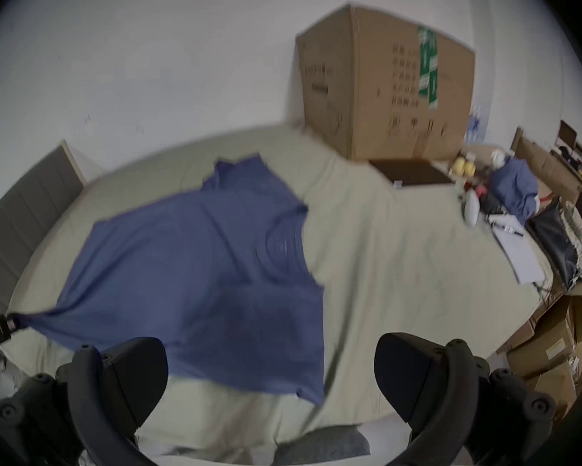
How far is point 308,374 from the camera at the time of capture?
8.12 inches

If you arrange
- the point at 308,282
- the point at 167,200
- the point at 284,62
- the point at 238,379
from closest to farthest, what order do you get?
the point at 238,379 < the point at 308,282 < the point at 167,200 < the point at 284,62

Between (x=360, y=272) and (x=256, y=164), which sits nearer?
(x=360, y=272)

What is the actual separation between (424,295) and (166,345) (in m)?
0.406

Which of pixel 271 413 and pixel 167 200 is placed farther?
pixel 167 200

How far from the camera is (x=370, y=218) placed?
15.74 inches

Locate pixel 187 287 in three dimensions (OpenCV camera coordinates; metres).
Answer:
(-0.172, 0.092, 0.302)

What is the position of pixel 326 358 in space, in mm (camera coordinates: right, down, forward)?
(48, 157, 223)

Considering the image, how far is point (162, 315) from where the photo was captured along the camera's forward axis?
265mm

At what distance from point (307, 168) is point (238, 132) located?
0.566 metres

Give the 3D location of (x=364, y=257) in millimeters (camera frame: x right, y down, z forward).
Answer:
(126, 41, 332)

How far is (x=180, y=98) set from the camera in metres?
0.784

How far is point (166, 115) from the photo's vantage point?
825 millimetres

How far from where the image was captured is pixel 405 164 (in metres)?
0.583

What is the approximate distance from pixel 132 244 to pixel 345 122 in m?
0.672

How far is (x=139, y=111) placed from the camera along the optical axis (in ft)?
2.463

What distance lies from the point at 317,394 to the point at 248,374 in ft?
0.290

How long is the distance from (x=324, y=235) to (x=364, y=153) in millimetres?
371

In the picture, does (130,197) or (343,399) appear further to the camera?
(130,197)

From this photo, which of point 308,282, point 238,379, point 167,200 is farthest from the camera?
point 167,200

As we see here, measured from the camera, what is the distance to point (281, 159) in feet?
2.022

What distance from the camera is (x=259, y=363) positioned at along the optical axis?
21.8cm

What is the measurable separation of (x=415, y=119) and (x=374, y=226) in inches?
17.23
